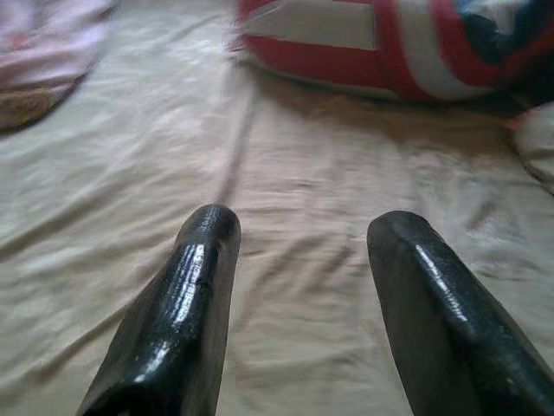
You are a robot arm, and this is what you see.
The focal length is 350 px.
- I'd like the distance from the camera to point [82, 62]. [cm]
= 57.9
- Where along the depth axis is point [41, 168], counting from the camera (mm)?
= 413
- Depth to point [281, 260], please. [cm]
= 37.3
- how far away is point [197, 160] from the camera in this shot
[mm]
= 477
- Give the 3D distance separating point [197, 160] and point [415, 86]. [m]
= 0.446
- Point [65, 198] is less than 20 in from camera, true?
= yes
